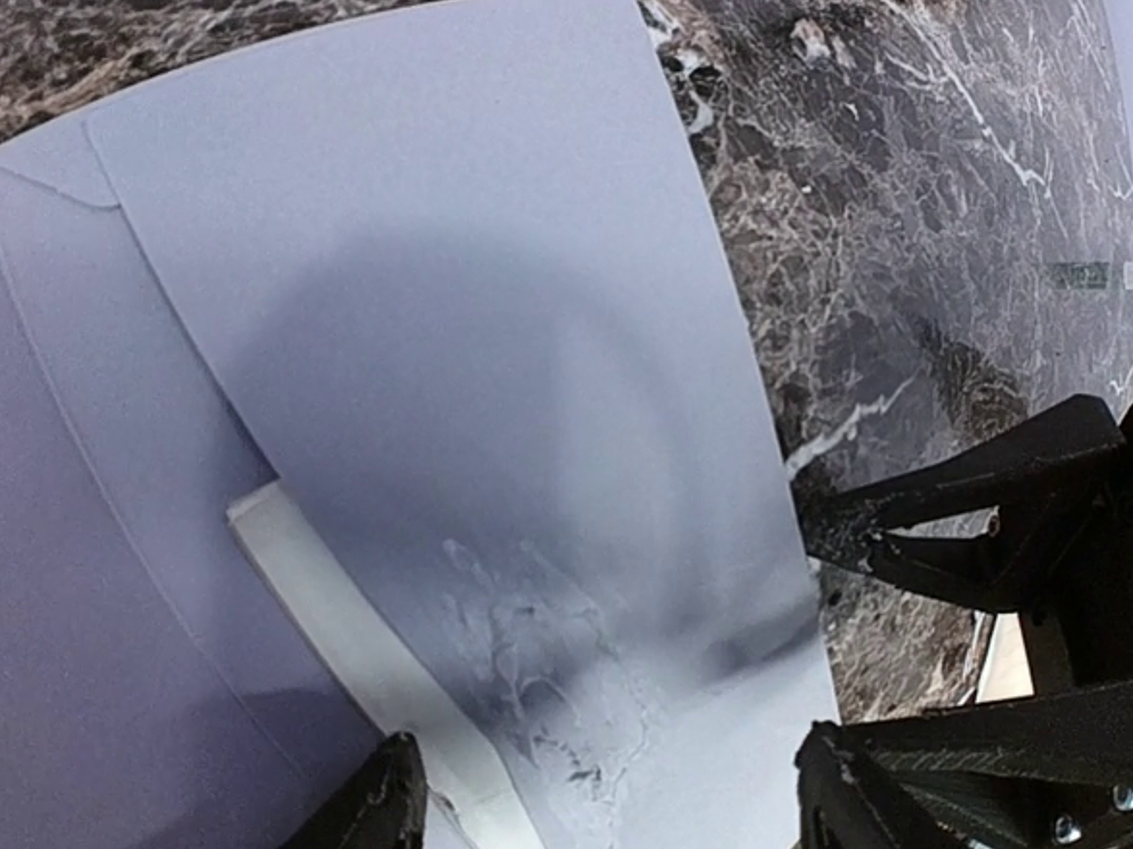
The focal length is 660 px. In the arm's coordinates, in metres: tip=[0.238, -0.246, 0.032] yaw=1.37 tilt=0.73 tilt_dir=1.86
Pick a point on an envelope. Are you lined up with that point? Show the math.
Envelope: pixel (390, 263)
Going straight down, the gripper lands at: (555, 720)
Error right in the image ~ -0.022 m
Error up in the image ~ 0.075 m
Image right, in the arm's axes = (cos(yaw), sin(yaw)) = (cos(1.37), sin(1.37)) = (0.199, 0.980)
Image up, in the arm's axes = (-sin(yaw), cos(yaw)) = (-0.980, 0.199)
Move = error right * image right + error up * image up = -0.022 * (0.199, 0.980) + 0.075 * (-0.980, 0.199) = (-0.078, -0.007) m
Target = tip + move = (0.238, -0.246) + (-0.078, -0.007) = (0.160, -0.253) m
Length of the move = sqrt((-0.078)**2 + (-0.007)**2) = 0.078 m
Lined up (within 0.02 m)? 0.078 >= 0.02, so no
